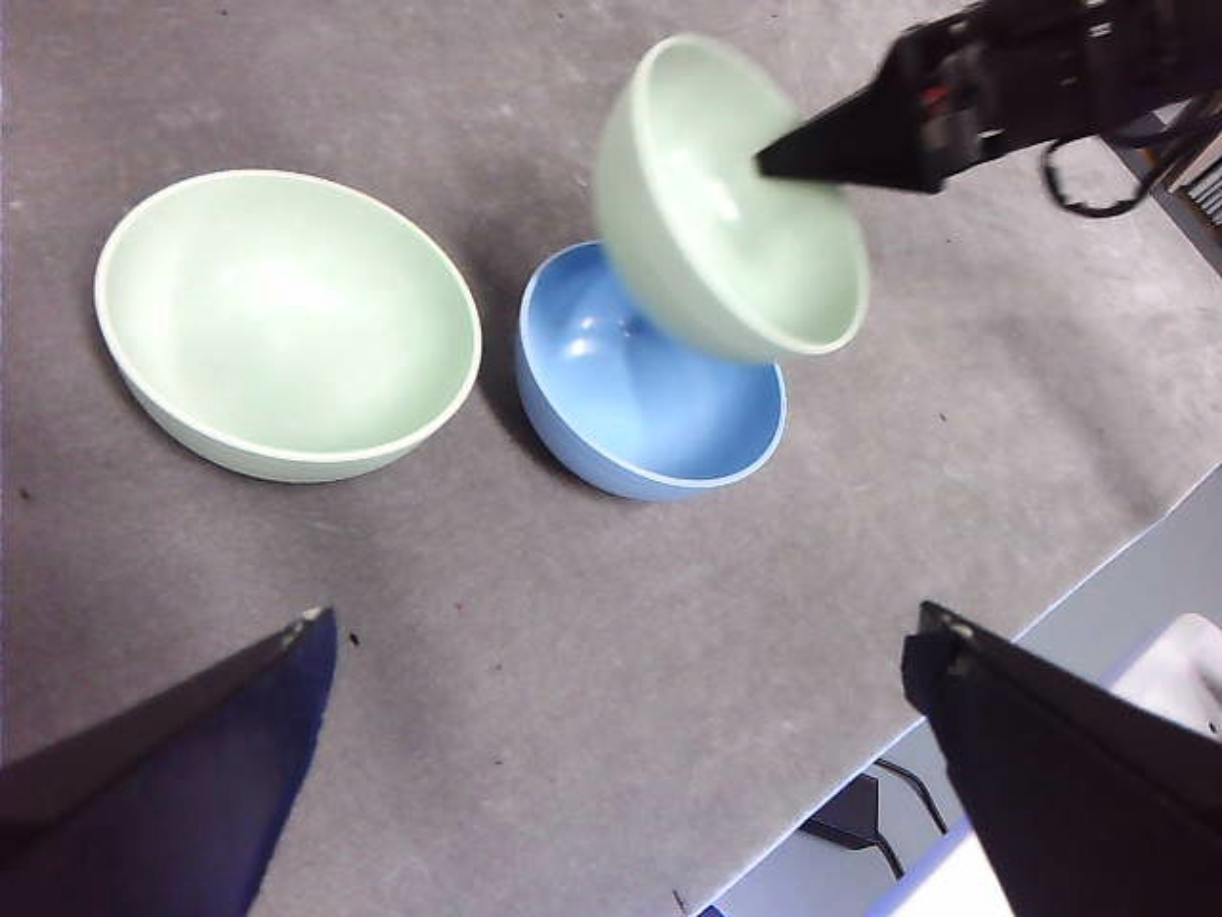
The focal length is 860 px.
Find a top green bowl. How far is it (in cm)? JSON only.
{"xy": [745, 262], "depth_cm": 40.7}
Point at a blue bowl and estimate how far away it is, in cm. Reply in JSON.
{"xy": [652, 419], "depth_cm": 43.4}
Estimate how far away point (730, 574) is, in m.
0.42
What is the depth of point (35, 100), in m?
0.39
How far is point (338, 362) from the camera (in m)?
0.38
